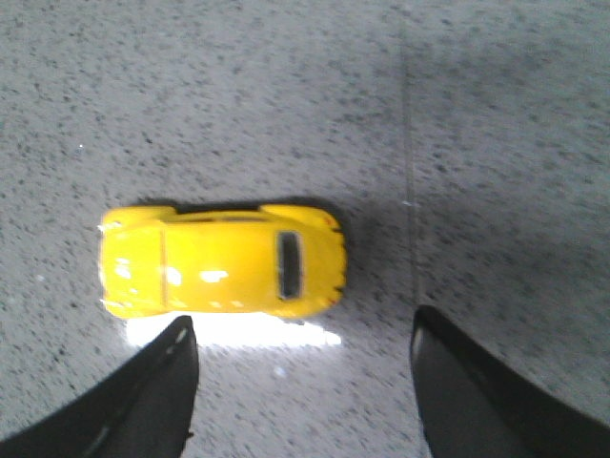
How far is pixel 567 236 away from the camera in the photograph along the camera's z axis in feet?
0.66

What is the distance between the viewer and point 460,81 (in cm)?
20.7

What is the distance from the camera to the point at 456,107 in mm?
207

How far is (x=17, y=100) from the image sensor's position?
228 mm

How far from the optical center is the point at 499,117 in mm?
205

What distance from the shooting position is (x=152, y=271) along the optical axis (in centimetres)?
19.0

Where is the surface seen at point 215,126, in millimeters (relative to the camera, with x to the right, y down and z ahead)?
(-40, -42, 218)

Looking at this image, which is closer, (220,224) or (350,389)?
(220,224)

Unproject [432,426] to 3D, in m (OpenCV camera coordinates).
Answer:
(0.028, 0.045, 0.101)

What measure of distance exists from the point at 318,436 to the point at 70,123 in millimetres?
185

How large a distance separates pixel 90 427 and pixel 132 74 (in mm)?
188

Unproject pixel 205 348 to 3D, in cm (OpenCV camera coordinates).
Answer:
(-4.5, 6.1, 21.8)

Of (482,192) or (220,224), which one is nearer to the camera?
(220,224)

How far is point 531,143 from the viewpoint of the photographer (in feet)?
0.67

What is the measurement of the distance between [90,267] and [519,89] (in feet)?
0.69

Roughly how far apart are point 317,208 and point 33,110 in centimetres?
14.6

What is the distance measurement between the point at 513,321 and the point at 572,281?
3.0 cm

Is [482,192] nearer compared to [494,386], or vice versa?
[494,386]

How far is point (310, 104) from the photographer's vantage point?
0.21 meters

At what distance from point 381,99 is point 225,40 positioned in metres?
0.08

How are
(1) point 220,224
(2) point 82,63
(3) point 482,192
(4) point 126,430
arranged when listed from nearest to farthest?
(4) point 126,430 → (1) point 220,224 → (3) point 482,192 → (2) point 82,63

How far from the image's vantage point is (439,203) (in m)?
0.21

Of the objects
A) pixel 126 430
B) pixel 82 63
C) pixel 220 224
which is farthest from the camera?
pixel 82 63
